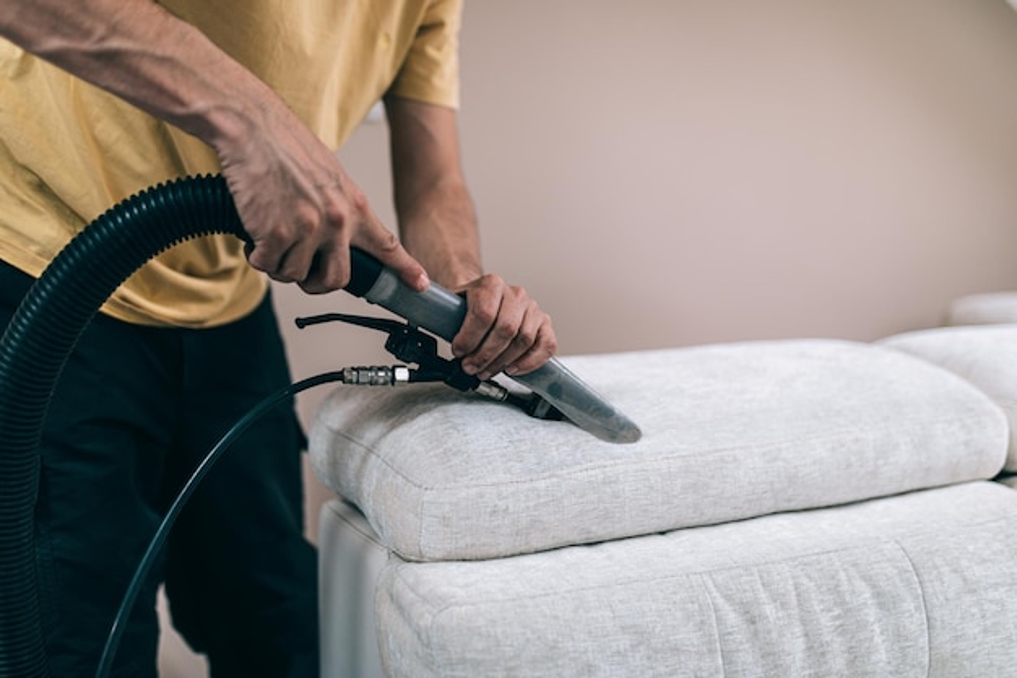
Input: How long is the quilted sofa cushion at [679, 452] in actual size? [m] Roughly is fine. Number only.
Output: 0.7
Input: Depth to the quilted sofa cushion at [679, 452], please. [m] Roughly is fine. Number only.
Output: 1.4
